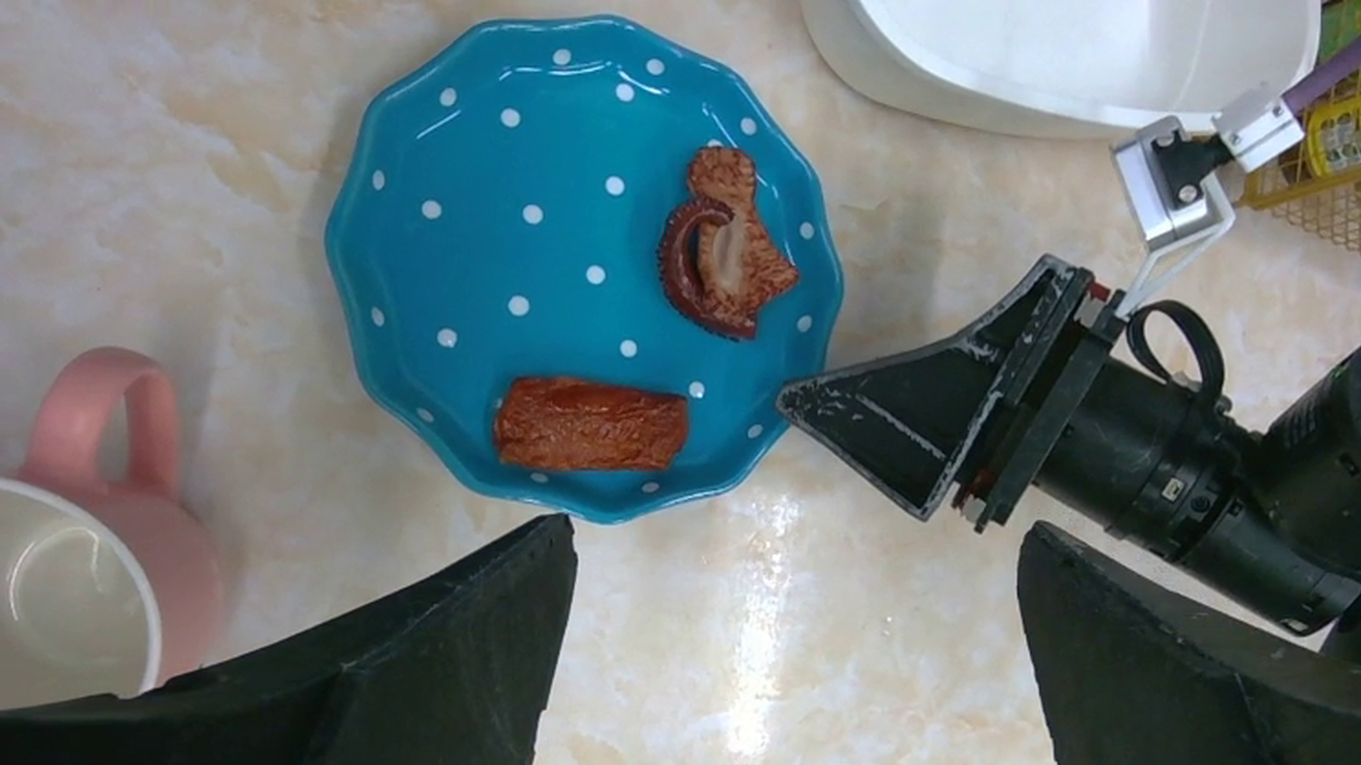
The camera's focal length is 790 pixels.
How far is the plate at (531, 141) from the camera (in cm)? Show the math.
Actual size ≈ 19.3 cm
Opposite edges: (342, 185), (826, 349)
Apparent size = √((826 - 342)² + (349 - 185)²) = 511 px
Distance from the camera = focal length × actual size / apparent size = 790 × 19.3 / 511 = 29.8 cm
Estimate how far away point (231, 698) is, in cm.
6.6
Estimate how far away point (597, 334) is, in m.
0.322
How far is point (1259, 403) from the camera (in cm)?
48.7
